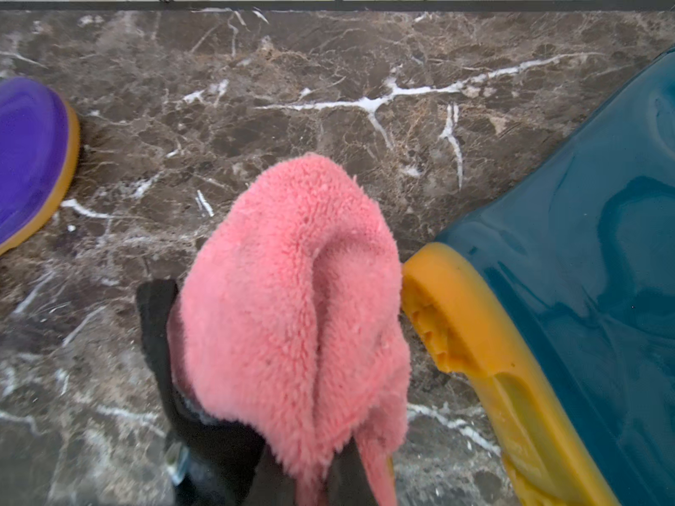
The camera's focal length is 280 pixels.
1. How far does the spot at column 51, row 386 lie from the point of view of this shot?
19.6 cm
2. Depth to the spot at column 118, row 269, please.
21.5 cm
3. Tell me if the spot at column 317, row 23 is nearer to the camera than 17 cm.
nope
4. Please report the distance between the lens and the spot at column 495, row 113.
24.5 cm
5. What's the distance from my viewpoint to the spot at column 644, row 419?
14.2 cm
6. How far apart are the spot at column 495, row 113 and the spot at column 635, row 161 in real space, point to point?
9.2 cm
